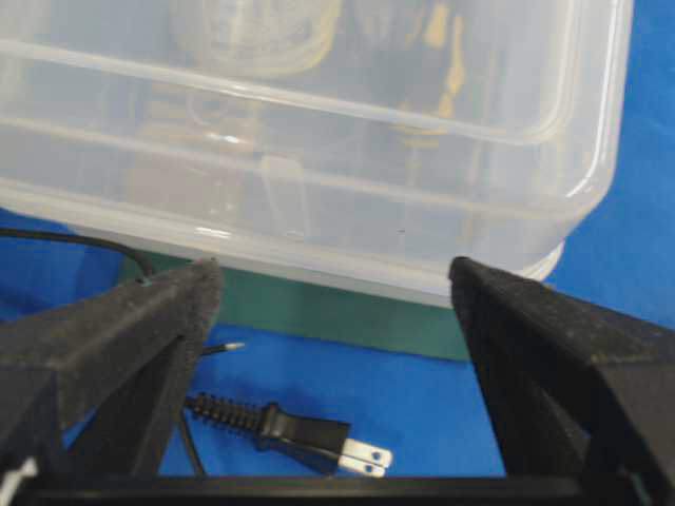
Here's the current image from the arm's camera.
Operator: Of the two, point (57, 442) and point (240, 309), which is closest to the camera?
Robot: Point (57, 442)
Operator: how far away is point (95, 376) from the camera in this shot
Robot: 10.0 centimeters
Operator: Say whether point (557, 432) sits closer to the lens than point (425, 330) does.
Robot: Yes
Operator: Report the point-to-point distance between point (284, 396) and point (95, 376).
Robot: 17.0 centimeters
